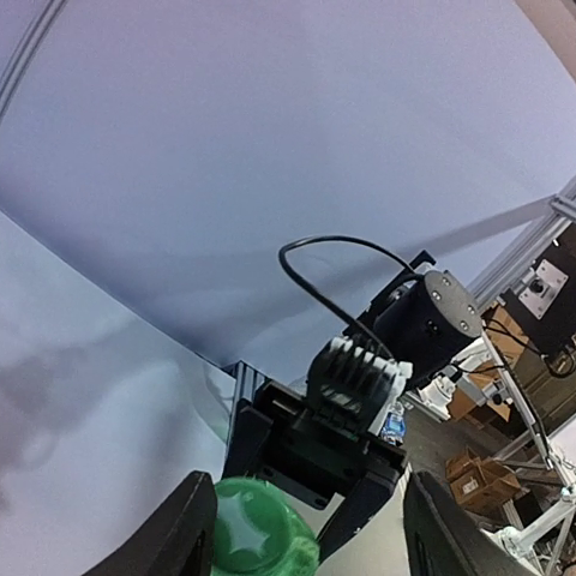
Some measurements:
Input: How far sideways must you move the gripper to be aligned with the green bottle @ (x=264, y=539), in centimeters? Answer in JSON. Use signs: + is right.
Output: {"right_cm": -1.2}
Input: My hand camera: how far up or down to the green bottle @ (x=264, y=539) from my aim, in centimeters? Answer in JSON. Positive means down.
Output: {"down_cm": 1.3}
